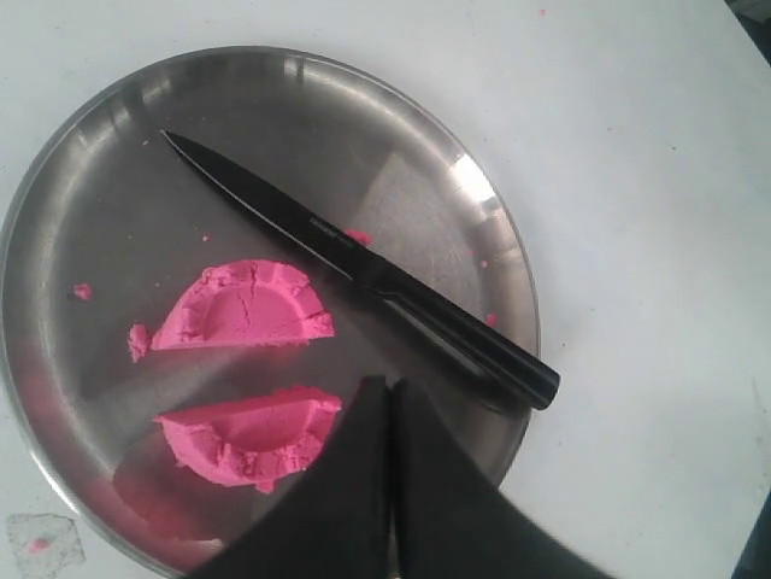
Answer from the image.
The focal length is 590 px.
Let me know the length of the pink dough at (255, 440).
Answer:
about 60 millimeters
